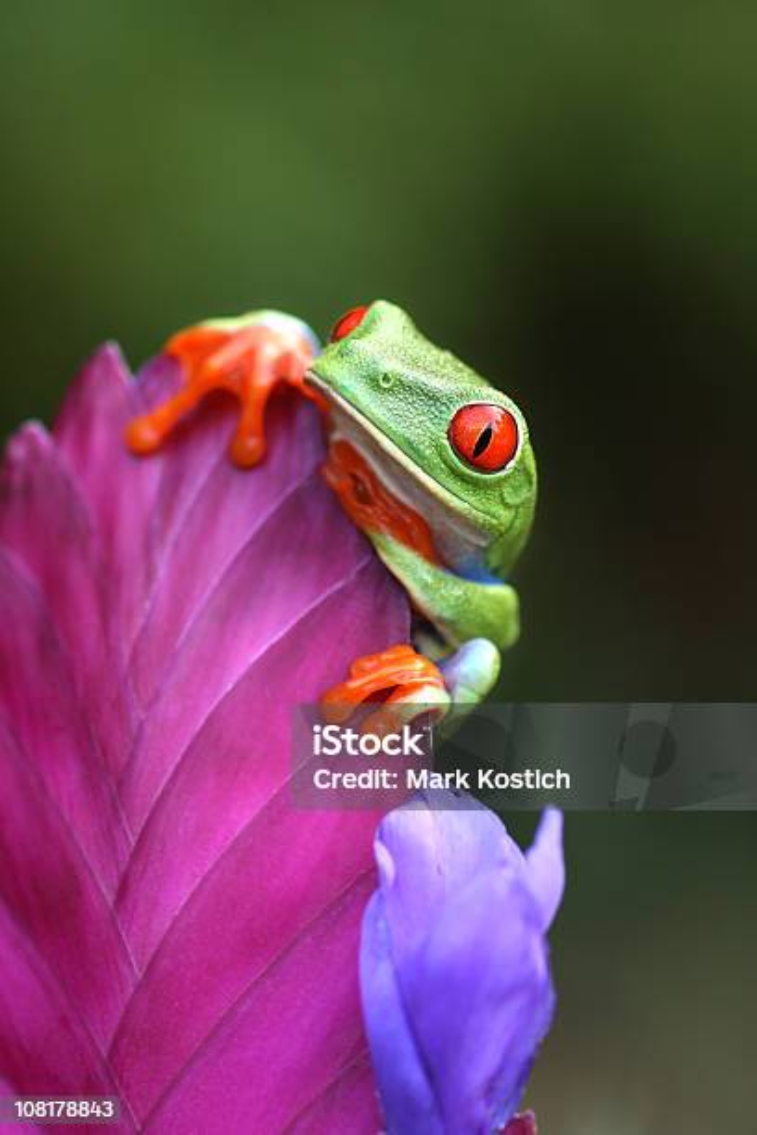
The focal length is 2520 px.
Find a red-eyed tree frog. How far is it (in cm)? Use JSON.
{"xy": [390, 479], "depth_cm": 20.4}
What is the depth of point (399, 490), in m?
0.205
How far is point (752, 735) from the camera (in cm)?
20.6
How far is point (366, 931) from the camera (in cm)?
16.5
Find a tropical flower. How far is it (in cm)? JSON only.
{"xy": [457, 967], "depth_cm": 16.3}
